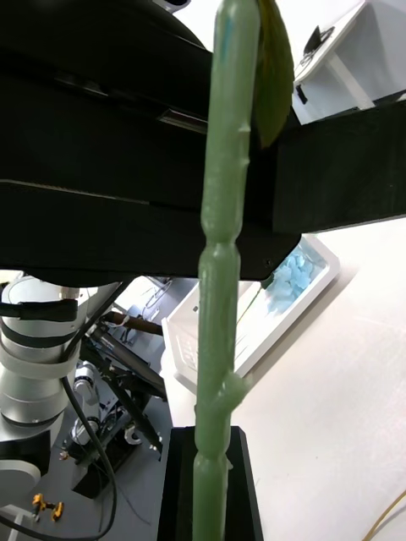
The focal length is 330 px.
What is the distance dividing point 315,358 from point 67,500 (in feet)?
9.581

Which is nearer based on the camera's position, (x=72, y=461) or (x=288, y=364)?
(x=288, y=364)

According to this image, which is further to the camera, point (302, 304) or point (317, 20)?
point (317, 20)

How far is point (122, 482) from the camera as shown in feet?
7.098

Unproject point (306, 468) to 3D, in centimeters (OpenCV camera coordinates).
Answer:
(14.1, 25.9, 43.1)

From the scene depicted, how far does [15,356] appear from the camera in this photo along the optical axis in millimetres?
275

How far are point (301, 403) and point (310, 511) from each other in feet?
0.465

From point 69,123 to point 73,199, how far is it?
1.9 centimetres

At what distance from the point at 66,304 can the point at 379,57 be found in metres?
2.933

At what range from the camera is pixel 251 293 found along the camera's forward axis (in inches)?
32.05

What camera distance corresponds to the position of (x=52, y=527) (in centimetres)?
252.6

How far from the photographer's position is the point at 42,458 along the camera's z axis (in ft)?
1.045

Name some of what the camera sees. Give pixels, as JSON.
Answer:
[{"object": "white tray", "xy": [254, 339]}, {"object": "stem", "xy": [222, 278]}]

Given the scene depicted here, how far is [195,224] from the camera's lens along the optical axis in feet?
0.315

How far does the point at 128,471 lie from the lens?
86.10 inches

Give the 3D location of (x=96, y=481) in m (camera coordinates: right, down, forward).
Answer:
(-0.720, 1.471, 2.304)

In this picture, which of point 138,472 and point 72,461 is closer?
point 138,472

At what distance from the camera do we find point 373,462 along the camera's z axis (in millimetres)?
374
